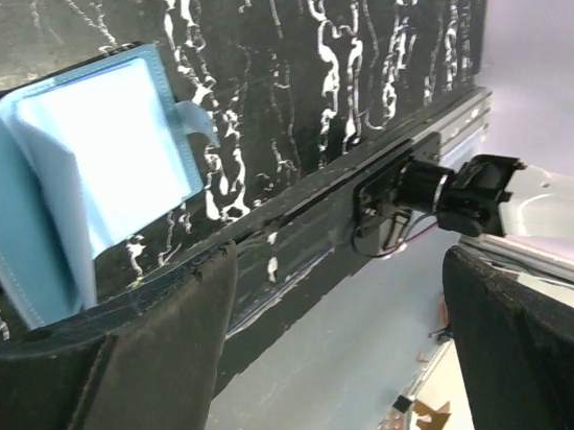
(1) What about the blue card holder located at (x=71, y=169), within 6 cm of the jaw tips?
Solution: No
